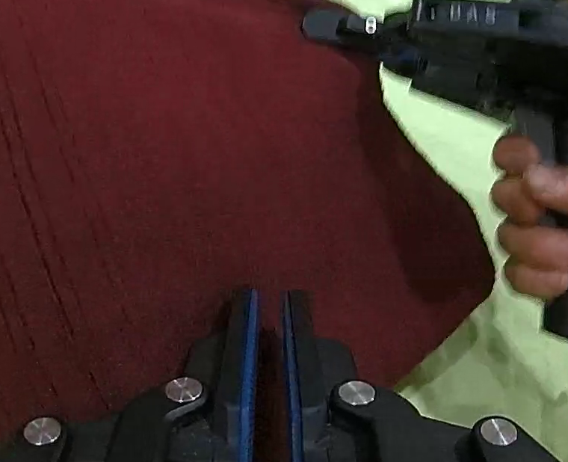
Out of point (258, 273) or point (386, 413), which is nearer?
point (386, 413)

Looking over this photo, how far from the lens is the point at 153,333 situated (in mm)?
115

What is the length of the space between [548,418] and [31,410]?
33.8 cm

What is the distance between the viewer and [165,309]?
0.120 m

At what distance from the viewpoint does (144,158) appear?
0.134 m

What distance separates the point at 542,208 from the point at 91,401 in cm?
18.5

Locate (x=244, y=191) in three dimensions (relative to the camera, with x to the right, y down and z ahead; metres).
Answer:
(-0.013, -0.013, 0.153)

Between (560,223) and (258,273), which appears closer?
(258,273)

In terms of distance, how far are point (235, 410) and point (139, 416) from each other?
17 millimetres

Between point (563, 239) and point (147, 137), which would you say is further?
point (563, 239)

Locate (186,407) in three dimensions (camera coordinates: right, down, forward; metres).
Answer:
(-0.017, 0.031, 0.075)

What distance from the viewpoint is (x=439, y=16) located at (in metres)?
0.169

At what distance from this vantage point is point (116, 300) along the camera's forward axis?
0.114 m

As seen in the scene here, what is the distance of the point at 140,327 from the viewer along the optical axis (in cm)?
11.4

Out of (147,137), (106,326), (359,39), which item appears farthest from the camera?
(359,39)

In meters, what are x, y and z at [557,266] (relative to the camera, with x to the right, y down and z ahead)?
(0.118, 0.018, 0.176)

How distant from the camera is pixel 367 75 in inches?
8.68

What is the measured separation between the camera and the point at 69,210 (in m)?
0.116

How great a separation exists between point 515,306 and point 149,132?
1.010ft

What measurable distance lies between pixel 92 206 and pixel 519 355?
1.018 feet

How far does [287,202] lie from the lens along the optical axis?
162mm

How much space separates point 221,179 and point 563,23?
0.138 m

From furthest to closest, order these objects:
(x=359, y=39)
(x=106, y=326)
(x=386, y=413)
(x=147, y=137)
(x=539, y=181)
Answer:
(x=359, y=39) > (x=539, y=181) > (x=147, y=137) > (x=106, y=326) > (x=386, y=413)
